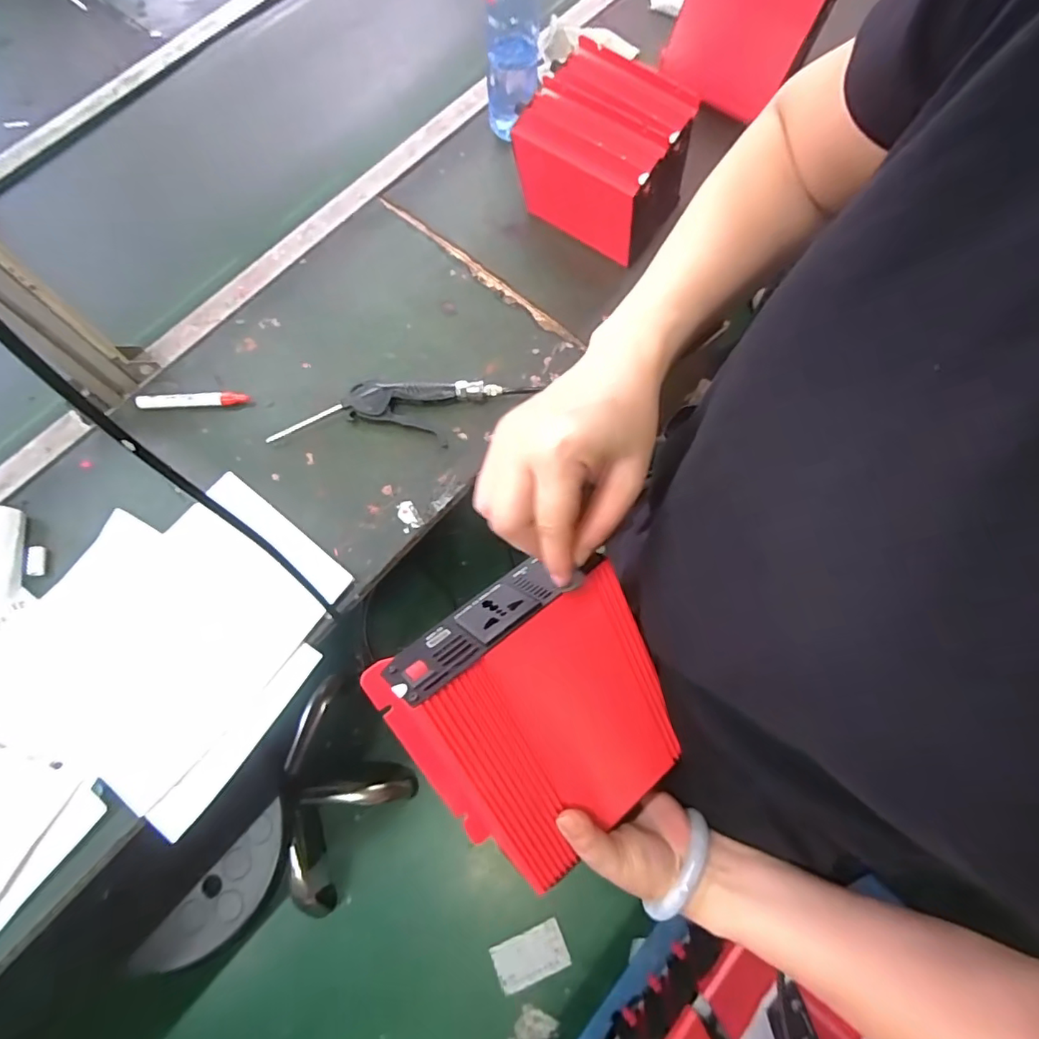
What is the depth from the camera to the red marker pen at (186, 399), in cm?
66.7
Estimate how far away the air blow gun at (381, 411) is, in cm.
65.8
